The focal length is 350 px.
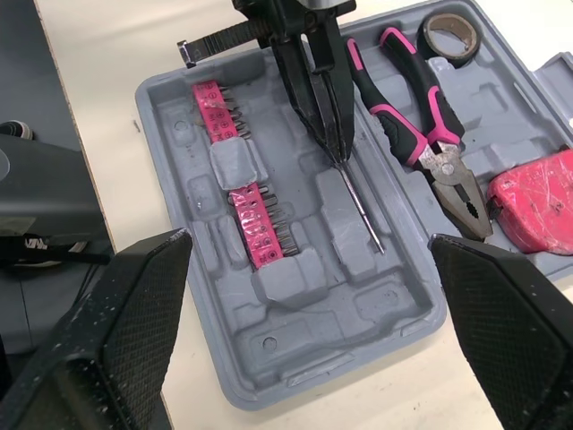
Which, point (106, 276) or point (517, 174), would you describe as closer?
point (106, 276)

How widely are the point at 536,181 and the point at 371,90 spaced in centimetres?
11.1

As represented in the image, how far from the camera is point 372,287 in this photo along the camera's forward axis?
0.191 metres

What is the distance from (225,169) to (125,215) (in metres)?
0.066

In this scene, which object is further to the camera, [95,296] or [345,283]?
[345,283]

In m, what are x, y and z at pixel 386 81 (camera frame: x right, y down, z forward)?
(0.067, -0.092, 0.236)

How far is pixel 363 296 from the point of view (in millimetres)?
190

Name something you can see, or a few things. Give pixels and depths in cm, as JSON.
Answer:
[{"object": "black tape roll", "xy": [451, 37], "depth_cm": 25.2}]

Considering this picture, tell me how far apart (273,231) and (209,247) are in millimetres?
35

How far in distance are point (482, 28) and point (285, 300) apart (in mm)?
234

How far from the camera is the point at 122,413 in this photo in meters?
0.061

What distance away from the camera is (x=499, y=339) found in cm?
7.2

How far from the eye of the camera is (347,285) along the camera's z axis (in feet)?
0.625

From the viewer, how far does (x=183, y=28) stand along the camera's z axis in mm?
258

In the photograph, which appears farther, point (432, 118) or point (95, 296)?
point (432, 118)

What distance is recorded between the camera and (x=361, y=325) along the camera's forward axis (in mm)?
185

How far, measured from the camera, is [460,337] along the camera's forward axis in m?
0.088

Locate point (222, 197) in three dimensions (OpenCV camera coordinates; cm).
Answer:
(-3.8, -1.1, 20.2)
